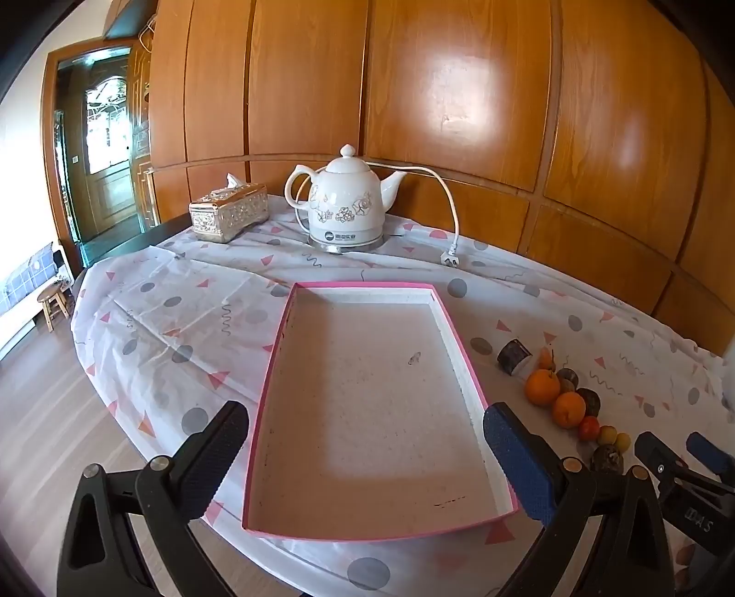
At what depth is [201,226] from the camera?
544mm

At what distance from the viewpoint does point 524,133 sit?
381 millimetres

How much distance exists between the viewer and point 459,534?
158 mm

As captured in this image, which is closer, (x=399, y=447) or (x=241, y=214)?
(x=399, y=447)

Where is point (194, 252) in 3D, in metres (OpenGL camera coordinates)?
(-0.363, 0.144, -0.510)

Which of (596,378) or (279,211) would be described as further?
(279,211)

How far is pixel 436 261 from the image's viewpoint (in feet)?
1.649

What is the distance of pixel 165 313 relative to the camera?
347 mm

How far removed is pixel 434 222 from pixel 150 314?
567 millimetres

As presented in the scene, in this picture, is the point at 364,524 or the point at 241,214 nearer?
the point at 364,524

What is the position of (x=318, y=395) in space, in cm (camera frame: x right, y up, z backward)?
(-4.4, -7.1, -25.8)

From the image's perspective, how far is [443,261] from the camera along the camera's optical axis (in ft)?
1.570

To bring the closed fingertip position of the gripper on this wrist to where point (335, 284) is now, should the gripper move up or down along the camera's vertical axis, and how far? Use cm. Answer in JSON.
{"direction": "up", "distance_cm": 8.3}

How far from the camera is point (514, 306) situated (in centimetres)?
40.2

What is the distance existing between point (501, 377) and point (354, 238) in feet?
1.151

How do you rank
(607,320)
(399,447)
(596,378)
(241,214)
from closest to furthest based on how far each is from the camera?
(399,447)
(596,378)
(607,320)
(241,214)

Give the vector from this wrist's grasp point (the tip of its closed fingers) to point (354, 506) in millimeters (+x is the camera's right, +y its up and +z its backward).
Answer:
(-8, -102, -45)

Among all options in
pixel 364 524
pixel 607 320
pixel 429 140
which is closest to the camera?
pixel 364 524

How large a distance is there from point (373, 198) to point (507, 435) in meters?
0.471

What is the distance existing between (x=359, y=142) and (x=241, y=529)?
68.8 cm

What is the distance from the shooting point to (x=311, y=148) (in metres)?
0.598

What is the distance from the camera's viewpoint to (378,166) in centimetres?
55.6

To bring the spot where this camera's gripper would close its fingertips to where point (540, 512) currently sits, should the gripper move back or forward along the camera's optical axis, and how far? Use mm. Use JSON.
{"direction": "back", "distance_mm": 77}

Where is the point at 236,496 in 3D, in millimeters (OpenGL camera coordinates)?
(-105, -144, -181)

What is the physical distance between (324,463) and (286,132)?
2.420 ft

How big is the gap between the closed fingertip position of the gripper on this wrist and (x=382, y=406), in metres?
0.130

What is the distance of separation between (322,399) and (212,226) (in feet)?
1.620
